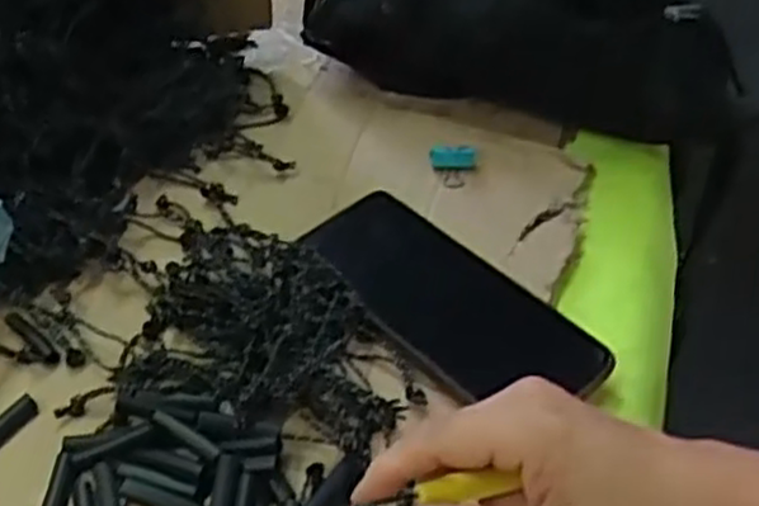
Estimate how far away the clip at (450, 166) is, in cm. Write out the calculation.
Edges: (429, 159), (477, 159)
Real size: about 3.0 cm
Size in the image = 477 - 429 = 48 px
Focal length: about 880 px
Distance = focal length * real size / size in the image = 880 * 3.0 / 48 = 55.0 cm
